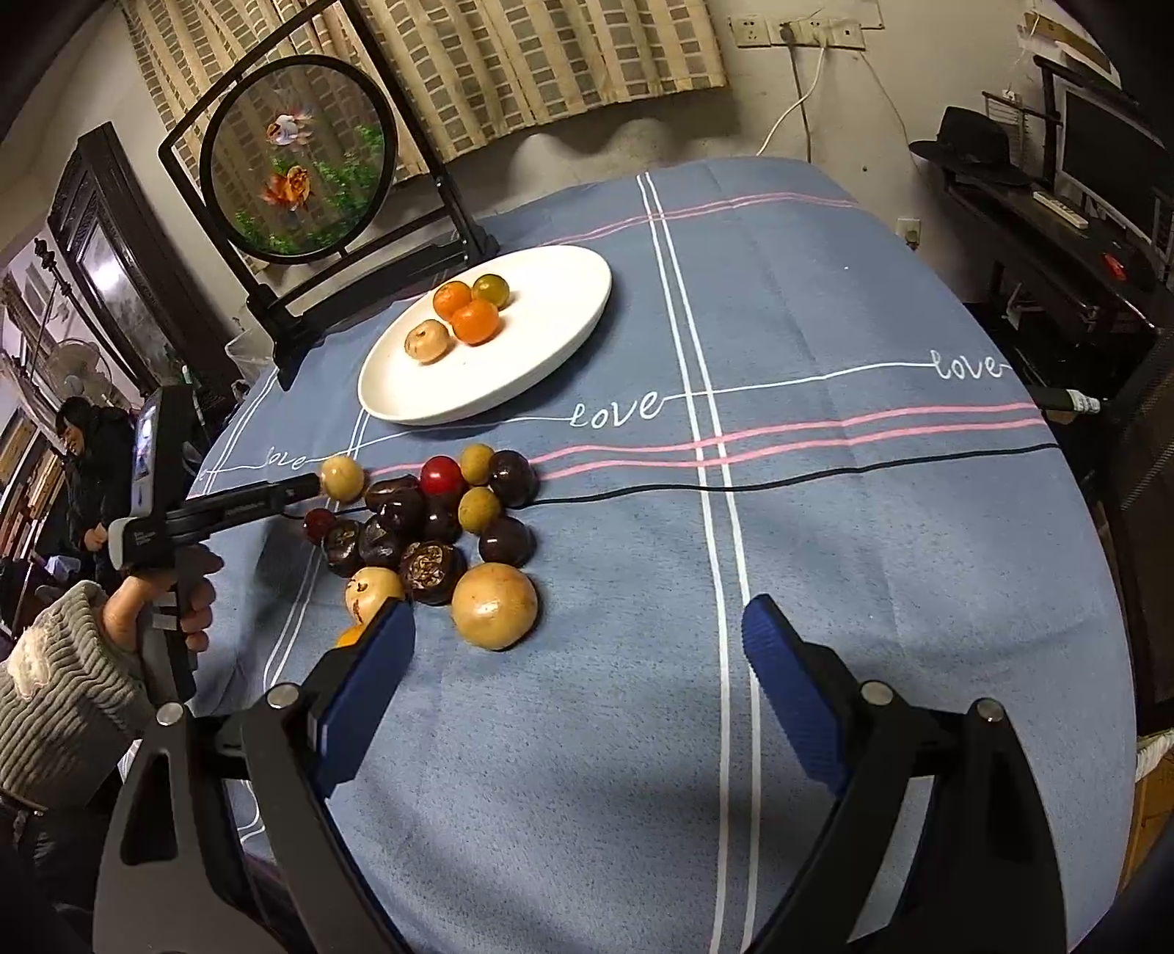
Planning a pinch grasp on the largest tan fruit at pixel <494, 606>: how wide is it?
4.5 centimeters.
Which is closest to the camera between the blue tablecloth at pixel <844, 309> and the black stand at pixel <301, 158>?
The blue tablecloth.
